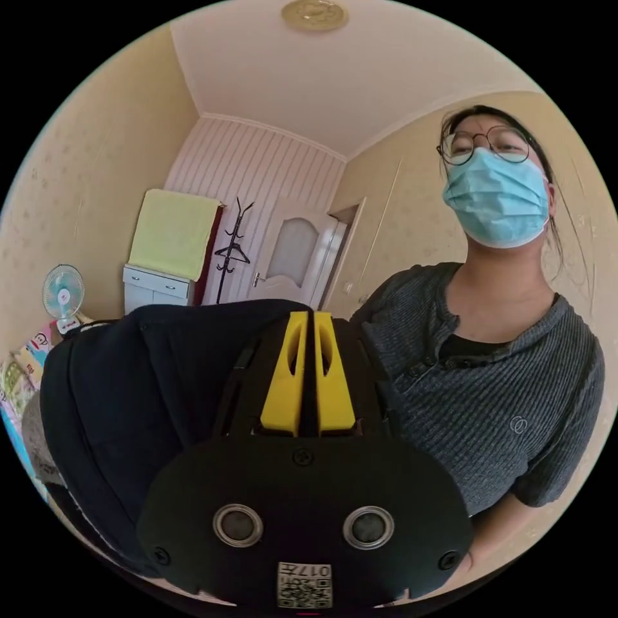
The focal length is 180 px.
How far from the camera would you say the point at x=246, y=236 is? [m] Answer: 1.933 m
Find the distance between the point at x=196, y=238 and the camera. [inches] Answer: 59.9 in
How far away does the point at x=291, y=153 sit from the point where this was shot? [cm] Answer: 172.0 cm
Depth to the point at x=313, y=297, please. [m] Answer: 2.334 m
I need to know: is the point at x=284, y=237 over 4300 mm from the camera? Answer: No
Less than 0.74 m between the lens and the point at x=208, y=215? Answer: No
